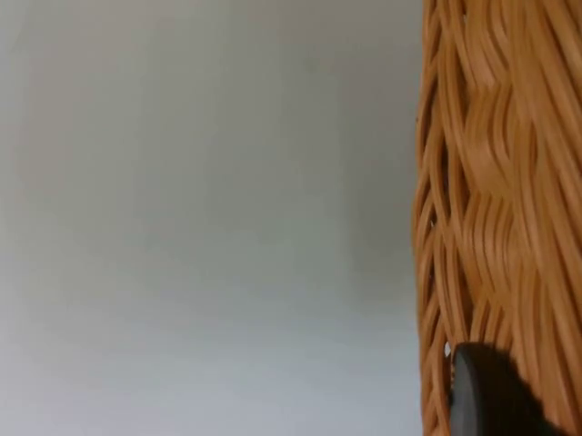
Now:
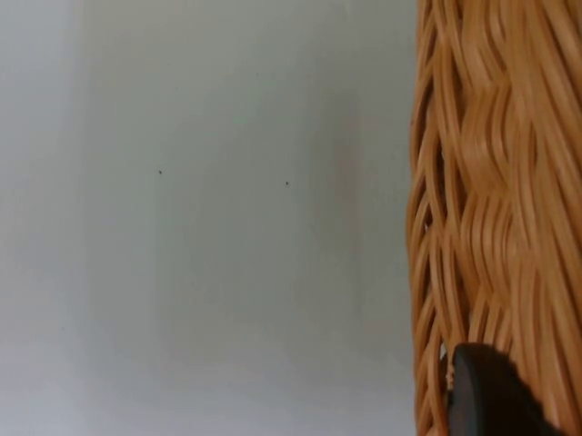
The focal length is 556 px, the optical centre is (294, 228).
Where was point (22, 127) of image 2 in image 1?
[43, 129]
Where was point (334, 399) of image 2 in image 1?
[340, 370]
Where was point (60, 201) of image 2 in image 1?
[83, 199]
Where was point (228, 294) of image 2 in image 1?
[242, 279]
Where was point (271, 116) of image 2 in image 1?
[283, 104]
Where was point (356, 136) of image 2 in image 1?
[366, 119]
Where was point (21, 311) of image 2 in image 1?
[53, 303]
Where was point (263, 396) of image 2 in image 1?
[275, 370]
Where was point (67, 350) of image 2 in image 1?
[96, 336]
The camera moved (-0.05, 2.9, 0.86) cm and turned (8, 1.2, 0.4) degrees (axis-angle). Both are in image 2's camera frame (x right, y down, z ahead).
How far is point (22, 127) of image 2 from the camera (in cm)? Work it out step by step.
In image 1: (43, 129)
Lens distortion: small
Corrected for the turn = (43, 129) rotated by (-8, -1.2, -0.4) degrees = (32, 209)
Disparity in y = 209 - 127 = 82 px
Pixels from centre = 209 - 228 = -19 px
Depth = (focal length * move down - pixels from centre * move ahead) / disparity = (556 * 2.9 - (-19) * 0.86) / 82 = (1612.4 - (-16.34)) / 82 = 1628.74 / 82 = 19.9 cm
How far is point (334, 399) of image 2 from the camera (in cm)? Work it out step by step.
In image 1: (340, 370)
Lens distortion: small
Corrected for the turn = (340, 370) rotated by (-8, -1.2, -0.4) degrees = (331, 456)
Disparity in y = 456 - 399 = 57 px
Pixels from centre = 456 - 228 = 228 px
Depth = (focal length * move down - pixels from centre * move ahead) / disparity = (556 * 2.9 - 228 * 0.86) / 57 = (1612.4 - 196.08) / 57 = 1416.32 / 57 = 24.8 cm
